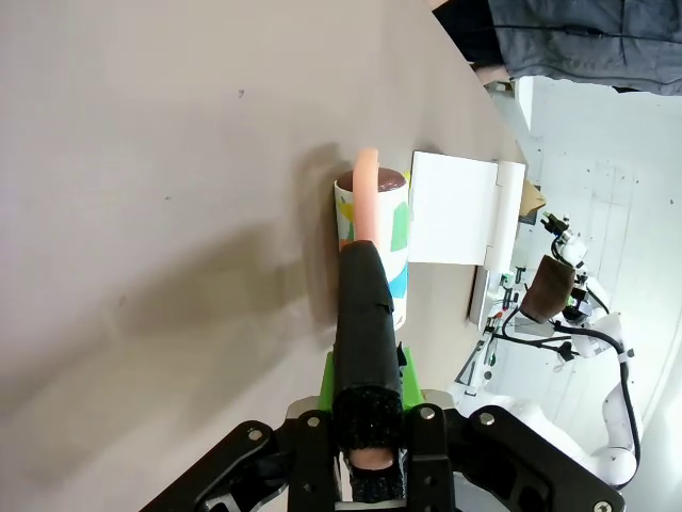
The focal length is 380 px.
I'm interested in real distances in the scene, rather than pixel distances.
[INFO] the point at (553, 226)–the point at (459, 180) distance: 94.1in.
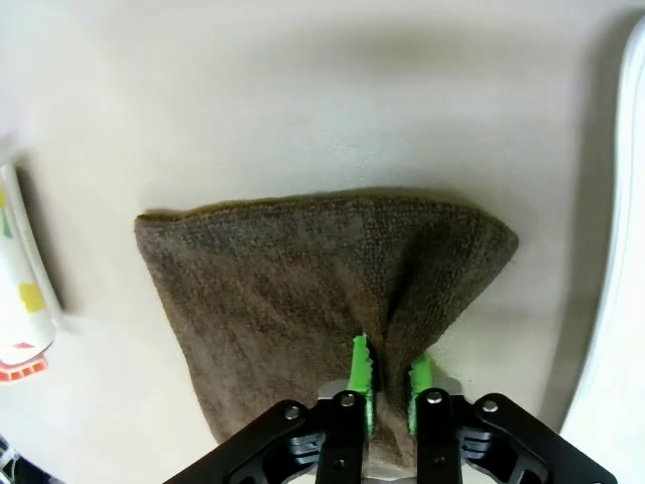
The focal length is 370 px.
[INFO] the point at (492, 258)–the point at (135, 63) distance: 6.4in.
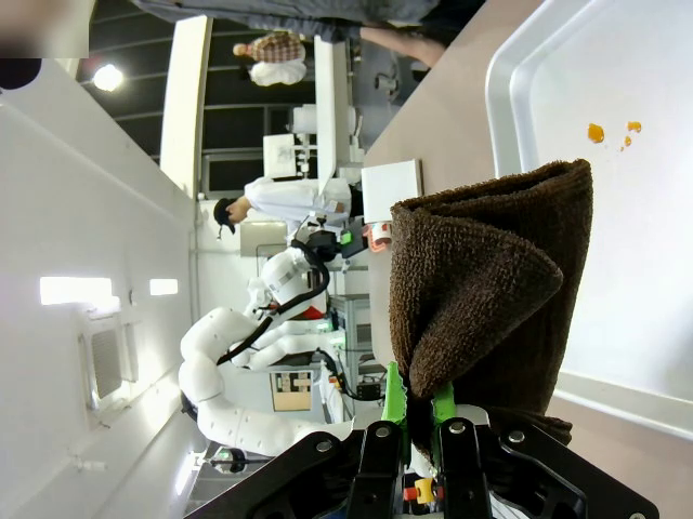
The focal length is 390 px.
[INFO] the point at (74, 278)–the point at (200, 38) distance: 170.9in.
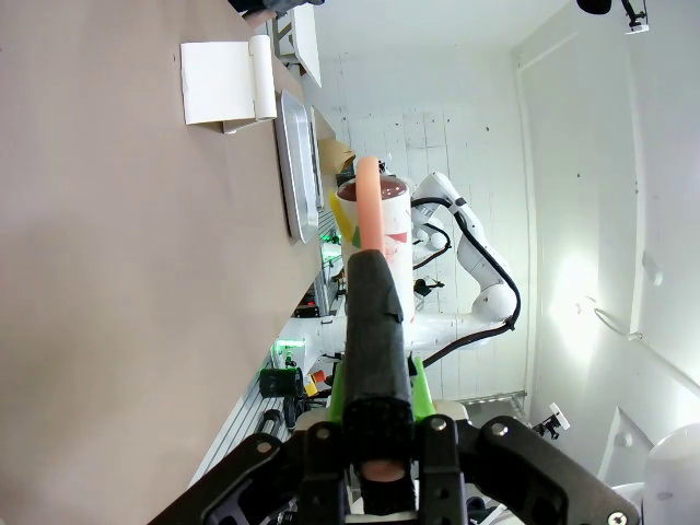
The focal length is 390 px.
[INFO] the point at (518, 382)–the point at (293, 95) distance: 184.8in.
